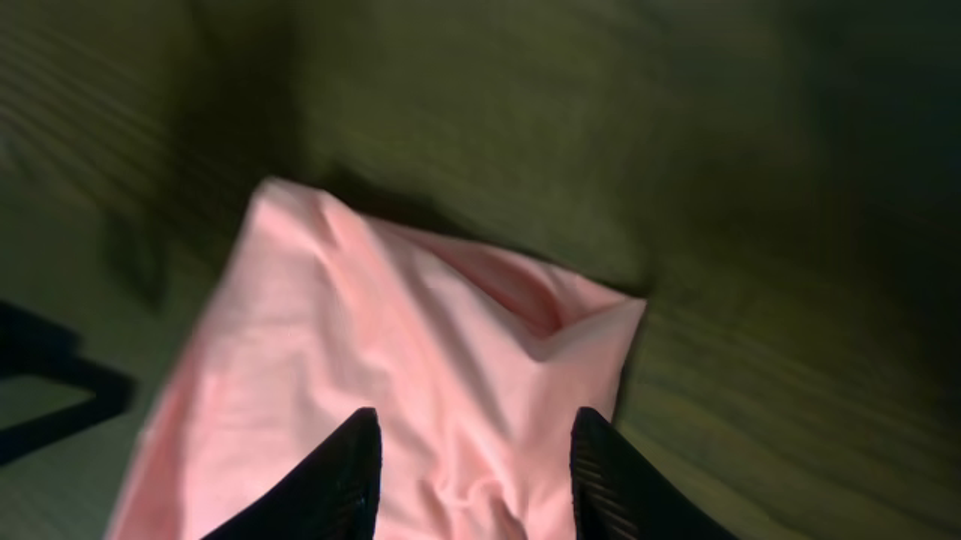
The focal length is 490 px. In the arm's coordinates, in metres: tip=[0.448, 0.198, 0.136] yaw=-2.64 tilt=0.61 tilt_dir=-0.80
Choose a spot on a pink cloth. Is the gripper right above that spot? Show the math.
Pink cloth: at (376, 314)
Going straight down, the gripper lands at: (521, 395)
Error right in the image ≈ -0.065 m
Error up in the image ≈ 0.032 m
Image right, in the arm's axes = (cos(yaw), sin(yaw)) = (cos(-2.64), sin(-2.64)) = (-0.877, -0.481)
Image up, in the arm's axes = (-sin(yaw), cos(yaw)) = (0.481, -0.877)
Move = error right × image right + error up × image up = -0.065 × (-0.877, -0.481) + 0.032 × (0.481, -0.877) = (0.072, 0.003) m
Goal = tip + move = (0.448, 0.198) + (0.072, 0.003) = (0.520, 0.201) m
Distance to move = √(0.072² + 0.003²) = 0.072 m
Lined up (within 0.02 m)? 0.072 ≥ 0.02, so no
